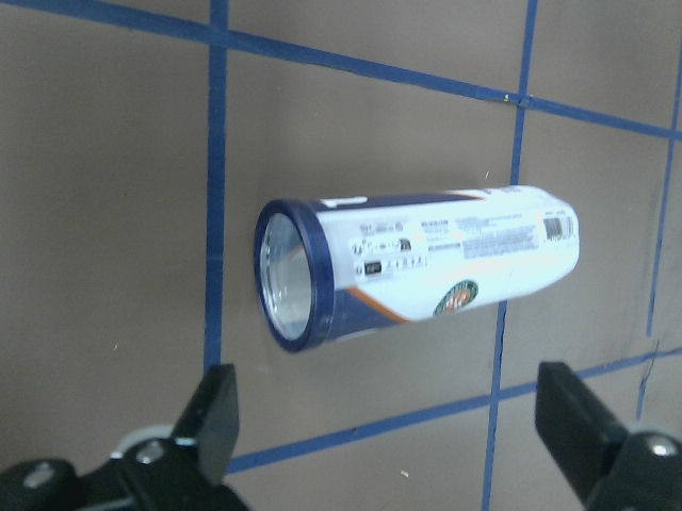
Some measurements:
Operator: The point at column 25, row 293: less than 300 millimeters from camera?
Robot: Yes.
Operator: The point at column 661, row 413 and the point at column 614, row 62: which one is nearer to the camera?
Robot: The point at column 614, row 62 is closer to the camera.
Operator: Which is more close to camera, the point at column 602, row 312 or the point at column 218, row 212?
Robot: Should be the point at column 218, row 212.
